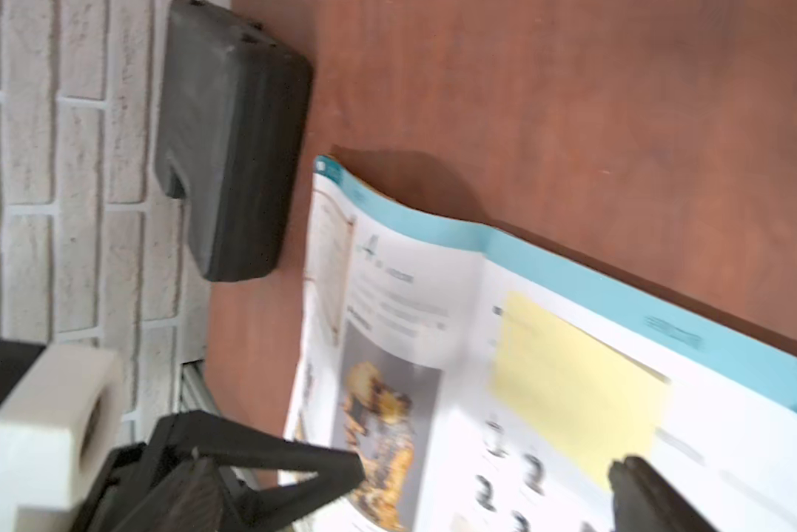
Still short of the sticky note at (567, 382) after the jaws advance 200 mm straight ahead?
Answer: Nope.
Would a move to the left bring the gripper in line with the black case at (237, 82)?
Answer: Yep.
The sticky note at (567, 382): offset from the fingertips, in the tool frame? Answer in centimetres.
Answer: 6.2 right, then 6.8 down, then 9.7 forward
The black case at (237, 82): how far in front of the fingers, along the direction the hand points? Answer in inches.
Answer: 12.0
